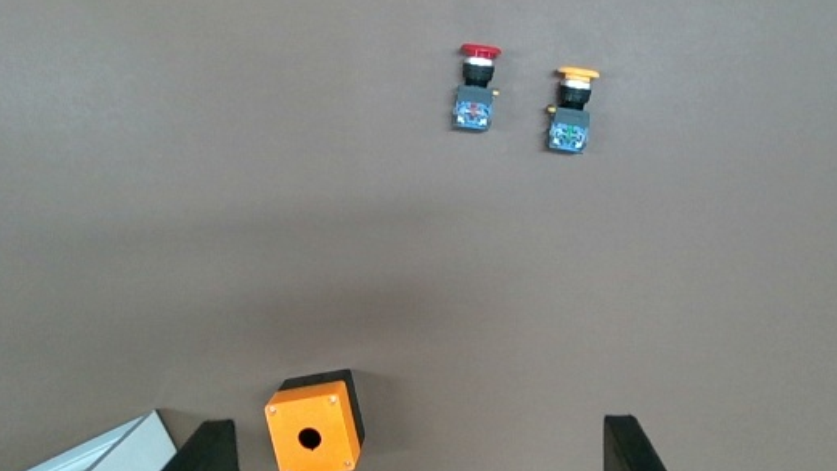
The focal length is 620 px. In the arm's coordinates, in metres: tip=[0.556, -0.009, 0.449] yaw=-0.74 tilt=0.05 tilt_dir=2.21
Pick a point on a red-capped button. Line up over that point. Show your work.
Red-capped button: pixel (477, 86)
Where the gripper would land: (468, 213)
Gap right in the picture ~ 0.010 m
Gap up in the picture ~ 0.122 m
Picture right, in the arm's axes = (cos(yaw), sin(yaw)) = (cos(-0.74), sin(-0.74)) = (0.738, -0.674)
Picture up, in the arm's axes = (-sin(yaw), cos(yaw)) = (0.674, 0.738)
Move = gap right * picture right + gap up * picture up = 0.010 * (0.738, -0.674) + 0.122 * (0.674, 0.738) = (0.090, 0.083) m
Goal = tip + move = (0.556, -0.009) + (0.090, 0.083) = (0.646, 0.074) m
Distance to move = sqrt(0.090**2 + 0.083**2) = 0.122 m
Lined up already (within 0.02 m)? 0.122 >= 0.02, so no
